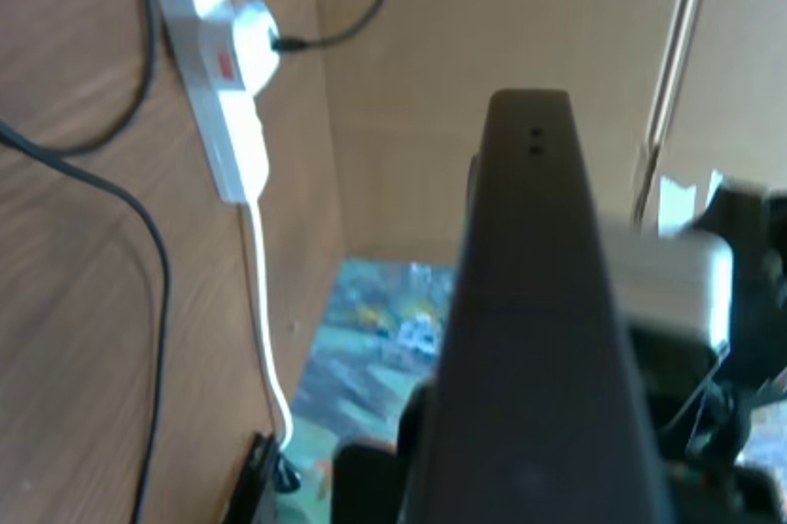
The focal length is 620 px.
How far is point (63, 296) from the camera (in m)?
0.315
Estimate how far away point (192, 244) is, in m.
0.453
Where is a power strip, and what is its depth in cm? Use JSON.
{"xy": [222, 31], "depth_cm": 39.2}
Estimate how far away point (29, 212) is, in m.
0.289
